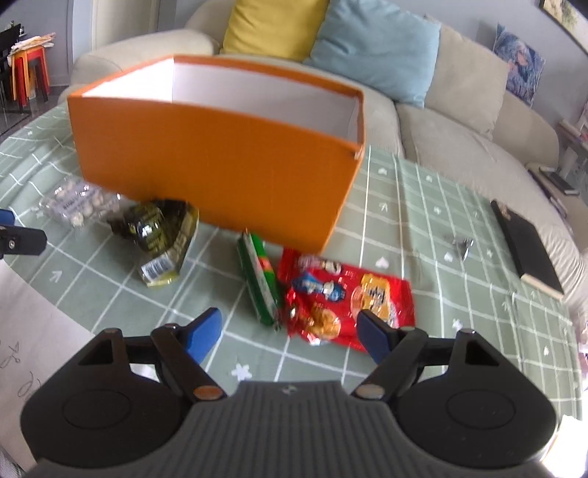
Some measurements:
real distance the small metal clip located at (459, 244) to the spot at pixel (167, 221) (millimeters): 351
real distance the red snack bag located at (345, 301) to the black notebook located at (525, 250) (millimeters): 393
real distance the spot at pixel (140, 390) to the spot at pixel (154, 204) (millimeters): 212
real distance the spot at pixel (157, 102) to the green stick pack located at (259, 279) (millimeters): 159
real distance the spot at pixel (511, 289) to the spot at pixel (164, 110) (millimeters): 448
